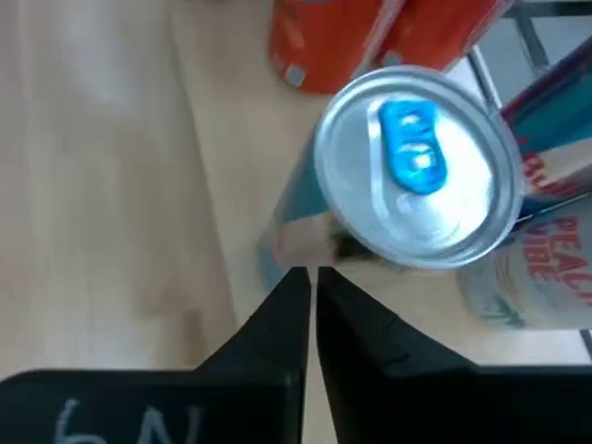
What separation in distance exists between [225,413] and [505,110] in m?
0.190

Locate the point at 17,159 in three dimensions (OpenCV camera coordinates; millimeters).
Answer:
(-179, -40, 248)

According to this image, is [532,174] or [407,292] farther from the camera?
[407,292]

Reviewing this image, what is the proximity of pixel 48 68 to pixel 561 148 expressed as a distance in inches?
12.06

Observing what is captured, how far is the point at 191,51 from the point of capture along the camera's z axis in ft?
0.804

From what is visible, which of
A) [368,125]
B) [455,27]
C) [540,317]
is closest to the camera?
[368,125]

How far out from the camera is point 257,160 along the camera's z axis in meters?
0.234

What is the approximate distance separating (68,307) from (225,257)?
4.08 inches

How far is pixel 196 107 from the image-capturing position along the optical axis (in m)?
0.236

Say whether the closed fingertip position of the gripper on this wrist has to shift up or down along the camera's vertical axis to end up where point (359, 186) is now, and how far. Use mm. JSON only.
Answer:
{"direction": "up", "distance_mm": 26}

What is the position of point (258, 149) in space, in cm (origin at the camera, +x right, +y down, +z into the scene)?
(-2.3, -4.3, 23.6)

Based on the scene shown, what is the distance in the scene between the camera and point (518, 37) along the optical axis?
4.864ft

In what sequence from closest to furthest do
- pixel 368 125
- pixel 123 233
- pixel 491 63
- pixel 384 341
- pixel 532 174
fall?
pixel 384 341, pixel 368 125, pixel 532 174, pixel 123 233, pixel 491 63

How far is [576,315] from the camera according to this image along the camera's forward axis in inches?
6.82

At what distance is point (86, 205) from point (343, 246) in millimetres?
209

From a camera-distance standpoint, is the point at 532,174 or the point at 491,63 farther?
the point at 491,63

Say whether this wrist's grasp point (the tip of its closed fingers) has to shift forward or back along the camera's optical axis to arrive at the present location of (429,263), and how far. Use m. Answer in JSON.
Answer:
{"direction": "back", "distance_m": 0.020}

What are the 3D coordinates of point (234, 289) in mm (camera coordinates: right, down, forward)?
(-33, 36, 212)

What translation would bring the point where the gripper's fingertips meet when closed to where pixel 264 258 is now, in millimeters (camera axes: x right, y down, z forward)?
(-23, 2, 110)

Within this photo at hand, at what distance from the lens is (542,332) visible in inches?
9.38

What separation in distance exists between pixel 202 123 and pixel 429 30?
0.136m

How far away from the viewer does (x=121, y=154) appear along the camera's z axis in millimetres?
263

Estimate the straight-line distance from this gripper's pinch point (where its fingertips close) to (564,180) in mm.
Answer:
120

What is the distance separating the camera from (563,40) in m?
1.522

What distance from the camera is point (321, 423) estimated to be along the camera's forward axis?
20.2 cm

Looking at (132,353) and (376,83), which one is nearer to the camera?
(376,83)

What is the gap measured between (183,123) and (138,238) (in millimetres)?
86
